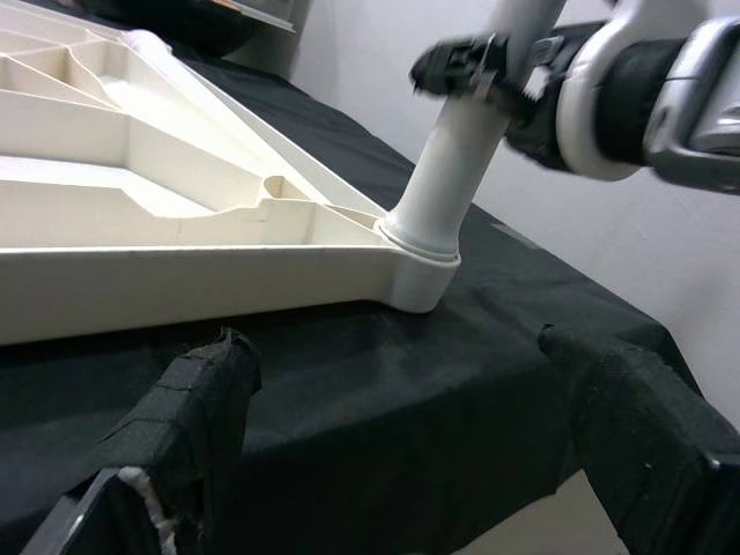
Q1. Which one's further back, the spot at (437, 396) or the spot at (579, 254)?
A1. The spot at (579, 254).

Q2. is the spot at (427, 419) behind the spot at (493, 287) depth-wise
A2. No.

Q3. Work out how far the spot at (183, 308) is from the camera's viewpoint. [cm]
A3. 19.6 centimeters.

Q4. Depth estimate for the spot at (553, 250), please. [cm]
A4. 60.6 centimeters.

